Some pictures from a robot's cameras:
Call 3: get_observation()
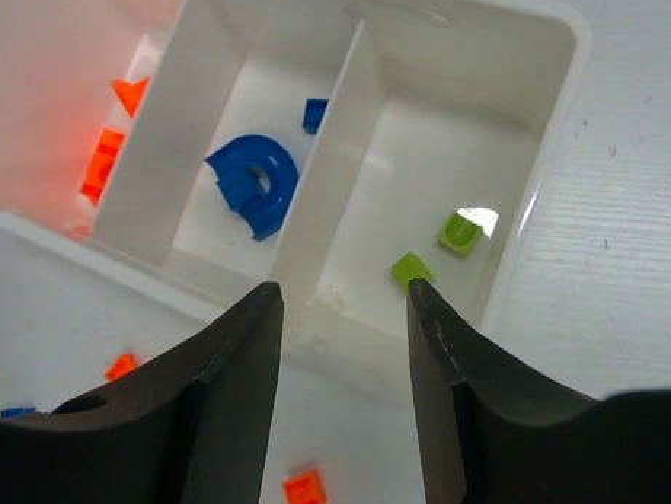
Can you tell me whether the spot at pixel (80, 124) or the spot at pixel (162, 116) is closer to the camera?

the spot at pixel (162, 116)

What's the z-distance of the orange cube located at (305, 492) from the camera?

about 27.6 cm

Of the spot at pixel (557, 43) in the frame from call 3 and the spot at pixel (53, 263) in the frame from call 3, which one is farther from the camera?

the spot at pixel (53, 263) in the frame from call 3

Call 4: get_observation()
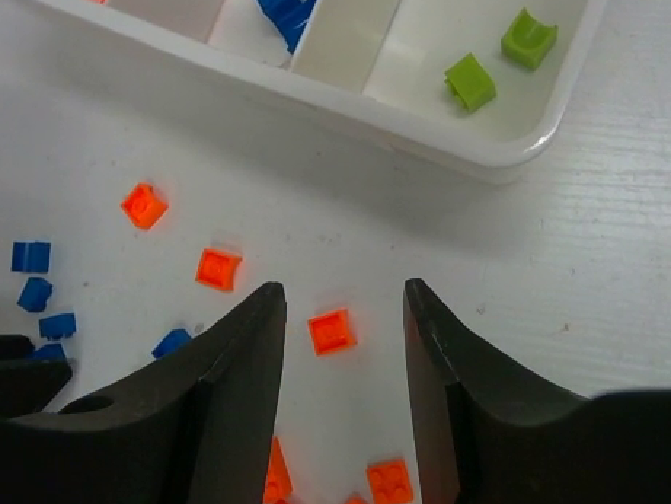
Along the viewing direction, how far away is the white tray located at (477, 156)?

about 13.9 cm

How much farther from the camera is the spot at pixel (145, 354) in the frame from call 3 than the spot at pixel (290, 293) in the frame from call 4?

6.1 cm

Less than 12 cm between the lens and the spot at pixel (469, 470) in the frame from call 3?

yes

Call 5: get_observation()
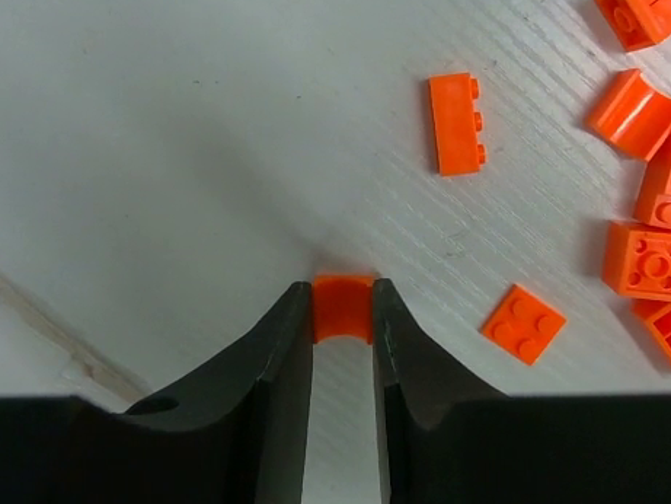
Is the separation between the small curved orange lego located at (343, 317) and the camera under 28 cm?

yes

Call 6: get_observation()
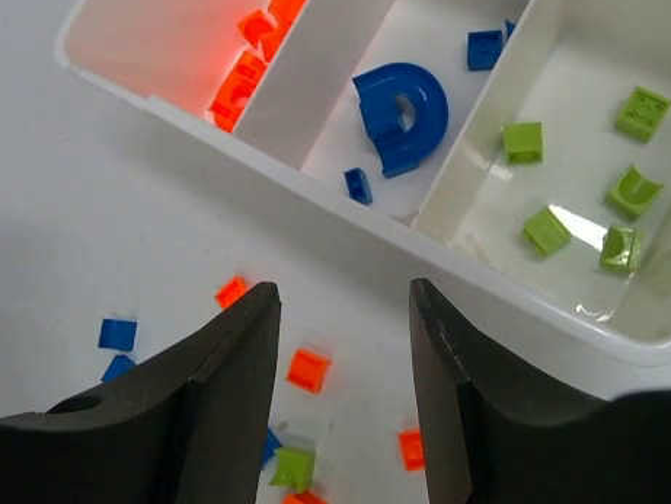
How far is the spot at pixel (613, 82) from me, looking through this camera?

about 24.5 cm

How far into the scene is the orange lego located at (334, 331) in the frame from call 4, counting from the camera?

about 24.0 cm

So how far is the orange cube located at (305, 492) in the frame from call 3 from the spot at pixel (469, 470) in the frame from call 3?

about 23.3 cm

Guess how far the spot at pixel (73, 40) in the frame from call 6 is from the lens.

about 24.7 cm

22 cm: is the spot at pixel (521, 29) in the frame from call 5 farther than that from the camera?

no

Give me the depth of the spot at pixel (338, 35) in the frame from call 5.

about 13.8 cm

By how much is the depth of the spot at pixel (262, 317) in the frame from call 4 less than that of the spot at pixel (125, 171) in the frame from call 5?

3.3 cm

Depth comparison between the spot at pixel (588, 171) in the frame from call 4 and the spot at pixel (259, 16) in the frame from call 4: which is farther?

the spot at pixel (259, 16) in the frame from call 4

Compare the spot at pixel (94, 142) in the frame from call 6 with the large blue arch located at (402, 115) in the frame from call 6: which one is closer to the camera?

the large blue arch located at (402, 115) in the frame from call 6

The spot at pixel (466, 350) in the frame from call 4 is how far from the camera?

about 9.6 cm

